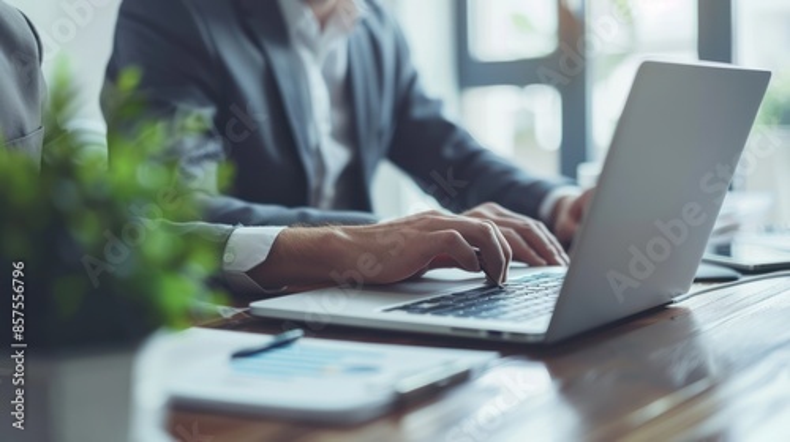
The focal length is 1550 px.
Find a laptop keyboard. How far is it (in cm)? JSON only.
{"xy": [496, 300], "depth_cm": 123.4}
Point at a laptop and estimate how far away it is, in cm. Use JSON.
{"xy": [612, 237], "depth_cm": 113.3}
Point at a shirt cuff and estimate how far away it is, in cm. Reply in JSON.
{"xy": [248, 258], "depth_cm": 135.6}
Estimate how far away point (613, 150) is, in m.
1.077
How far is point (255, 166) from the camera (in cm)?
190.4
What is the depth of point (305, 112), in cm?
197.0
